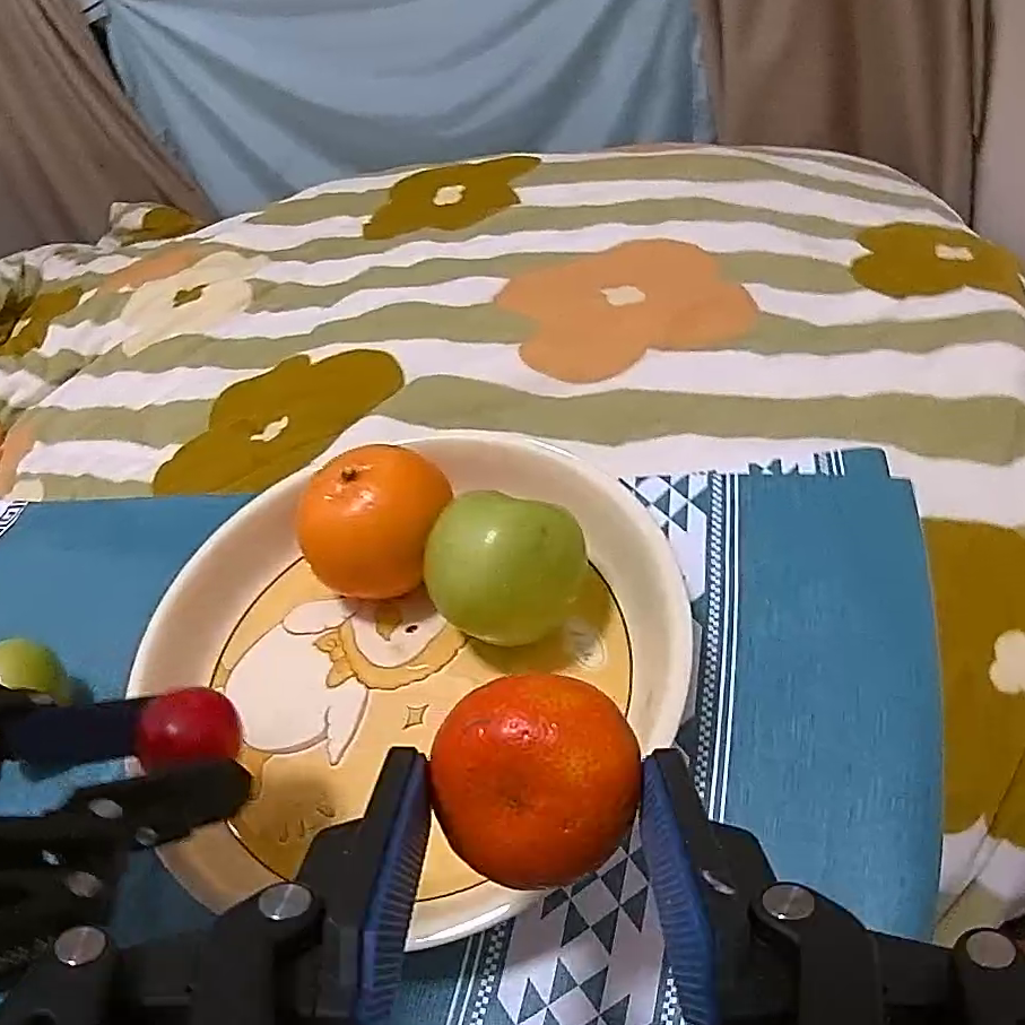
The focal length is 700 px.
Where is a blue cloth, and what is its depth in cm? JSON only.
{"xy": [524, 15], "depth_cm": 101.6}
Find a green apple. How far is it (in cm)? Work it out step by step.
Position in the image: (505, 561)
Opposite edges: (426, 552), (580, 587)
Size in pixels = √((580 - 426)² + (587 - 552)²) = 158 px
True size ≈ 5.2 cm
Depth = focal length · true size / size in pixels = 700 · 5.2 / 158 = 23.0 cm
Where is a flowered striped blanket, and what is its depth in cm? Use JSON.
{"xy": [662, 305], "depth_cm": 69.0}
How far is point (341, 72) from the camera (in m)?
1.139
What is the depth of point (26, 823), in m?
0.115
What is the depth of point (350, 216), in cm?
101.5
